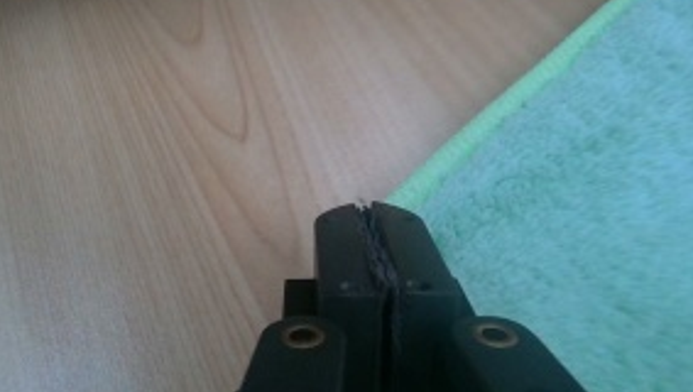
What distance is point [471, 241] from the camera at? -> About 136 mm.
What's the z-distance of point [603, 28] from the camera? -> About 168 mm.
quick q: point [566, 11] farther from cam than point [615, 331]? -> Yes.
Camera distance of point [363, 79]? -> About 160 mm.
Need depth of point [45, 216] from the camera. -> About 141 mm.
So how far is point [566, 11] from point [615, 331]? -> About 101 mm.
What's the z-distance of point [224, 349] from the camera? -> About 125 mm.
